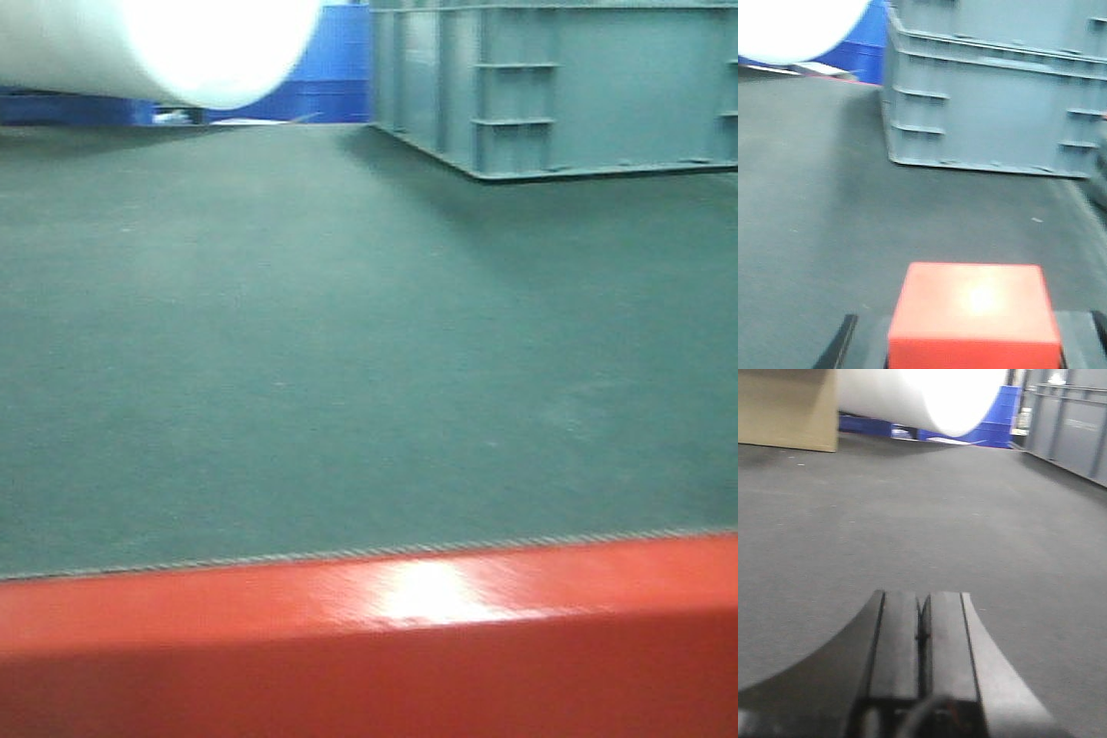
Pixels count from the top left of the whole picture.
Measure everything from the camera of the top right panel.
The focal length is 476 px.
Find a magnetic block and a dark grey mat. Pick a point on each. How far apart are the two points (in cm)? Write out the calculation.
Magnetic block: at (972, 366), depth ≈ 9.1 cm
Dark grey mat: at (774, 212), depth ≈ 66.2 cm
Gap in the image plane ≈ 27.0 cm
Depth gap = 66.2 − 9.1 = 57.1 cm
Distance = √(gap in the image plane² + depth gap²) = √(27.0² + 57.1²) = 63.2 cm
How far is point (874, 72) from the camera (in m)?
1.617
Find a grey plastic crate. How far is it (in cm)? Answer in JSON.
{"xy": [997, 95], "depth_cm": 87.4}
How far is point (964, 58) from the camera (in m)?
0.829
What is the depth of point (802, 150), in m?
0.878
